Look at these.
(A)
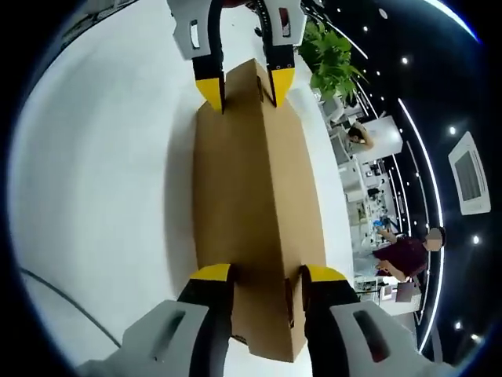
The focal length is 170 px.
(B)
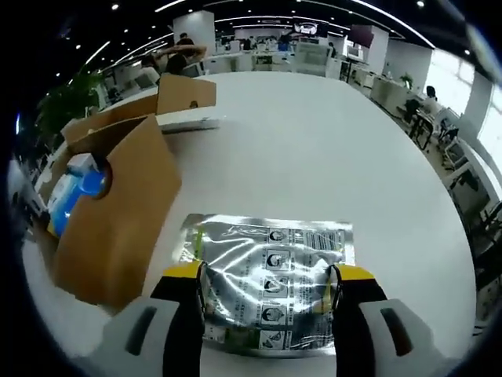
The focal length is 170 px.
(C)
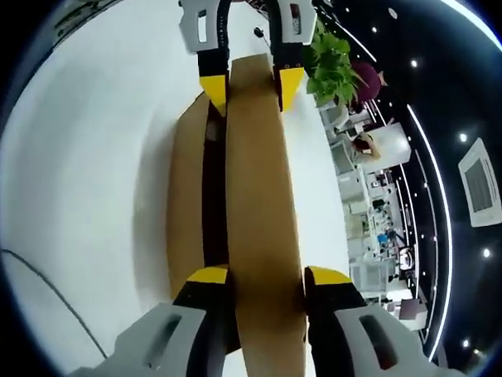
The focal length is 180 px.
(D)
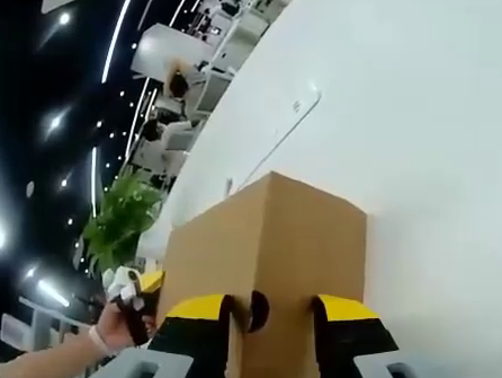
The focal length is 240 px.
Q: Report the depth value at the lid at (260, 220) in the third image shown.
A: 3.9 inches.
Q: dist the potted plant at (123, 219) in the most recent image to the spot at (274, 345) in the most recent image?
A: 26.2 inches.
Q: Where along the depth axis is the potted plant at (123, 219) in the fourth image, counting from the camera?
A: 24.9 inches.
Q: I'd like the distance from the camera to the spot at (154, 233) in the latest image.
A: 28.3 inches.
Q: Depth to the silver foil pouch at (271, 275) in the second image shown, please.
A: 4.5 inches.
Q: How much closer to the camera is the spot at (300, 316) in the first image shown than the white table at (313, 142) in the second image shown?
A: 5.6 inches.
